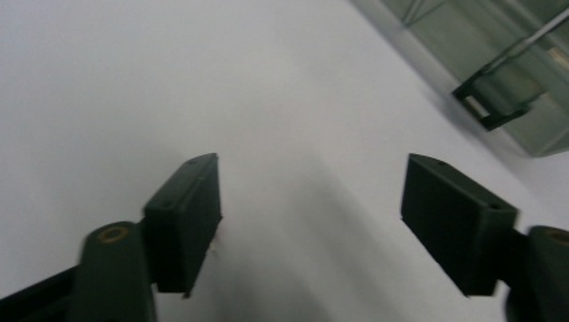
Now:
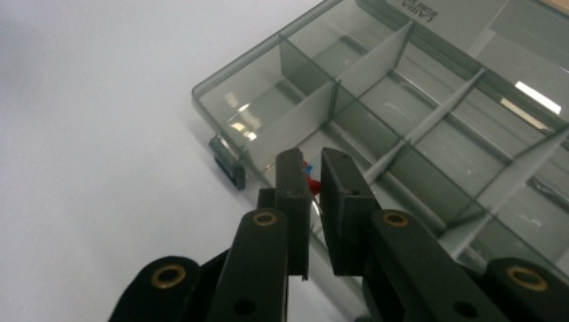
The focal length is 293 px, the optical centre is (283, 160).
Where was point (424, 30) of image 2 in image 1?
out of view
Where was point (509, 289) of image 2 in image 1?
on the gripper
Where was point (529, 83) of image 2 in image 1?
out of view
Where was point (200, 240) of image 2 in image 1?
[292, 23]
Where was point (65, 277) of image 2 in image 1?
[152, 44]
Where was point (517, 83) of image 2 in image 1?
out of view
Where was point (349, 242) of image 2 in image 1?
on the gripper
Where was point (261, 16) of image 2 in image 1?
out of view
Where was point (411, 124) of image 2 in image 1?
out of view
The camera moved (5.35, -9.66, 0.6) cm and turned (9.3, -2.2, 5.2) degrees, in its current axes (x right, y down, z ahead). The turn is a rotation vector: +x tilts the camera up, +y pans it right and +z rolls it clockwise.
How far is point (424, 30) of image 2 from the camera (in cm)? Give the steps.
Match in image 1: out of view, so can't triangulate
Estimated depth ≈ 16.8 cm
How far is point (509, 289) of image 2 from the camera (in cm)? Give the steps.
Match in image 1: it moves with the camera, so can't triangulate
Estimated depth ≈ 5.2 cm
